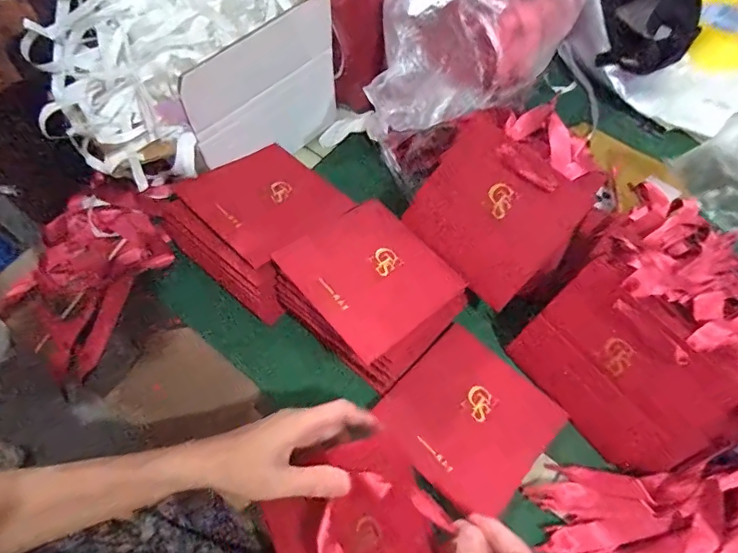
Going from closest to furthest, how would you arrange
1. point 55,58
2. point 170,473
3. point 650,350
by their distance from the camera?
point 170,473 < point 650,350 < point 55,58

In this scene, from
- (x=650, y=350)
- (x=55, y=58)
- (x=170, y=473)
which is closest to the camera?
(x=170, y=473)

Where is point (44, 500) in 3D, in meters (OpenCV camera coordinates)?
(-0.233, 0.161, 0.318)

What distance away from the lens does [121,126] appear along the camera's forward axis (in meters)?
0.397

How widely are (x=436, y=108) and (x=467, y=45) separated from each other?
0.063 m

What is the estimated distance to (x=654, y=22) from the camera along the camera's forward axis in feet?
1.966

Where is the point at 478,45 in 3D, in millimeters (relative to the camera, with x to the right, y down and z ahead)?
(105, -221, 425)

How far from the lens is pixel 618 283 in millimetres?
369

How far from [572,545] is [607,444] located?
0.307 ft

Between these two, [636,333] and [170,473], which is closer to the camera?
[170,473]

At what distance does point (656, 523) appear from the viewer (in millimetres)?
368

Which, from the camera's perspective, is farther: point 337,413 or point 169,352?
point 169,352

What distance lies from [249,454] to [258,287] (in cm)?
15.8

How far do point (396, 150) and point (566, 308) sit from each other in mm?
281

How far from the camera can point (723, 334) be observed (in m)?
0.336

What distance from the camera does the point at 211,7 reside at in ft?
1.306

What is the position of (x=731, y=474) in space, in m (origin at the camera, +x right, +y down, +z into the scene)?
(0.297, 0.162, 0.364)

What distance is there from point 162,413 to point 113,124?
0.913 feet

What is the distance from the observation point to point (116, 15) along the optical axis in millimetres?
384

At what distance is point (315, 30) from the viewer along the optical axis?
465 millimetres

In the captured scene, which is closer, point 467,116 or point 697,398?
point 697,398

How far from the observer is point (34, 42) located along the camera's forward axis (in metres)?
0.405

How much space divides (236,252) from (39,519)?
251 millimetres
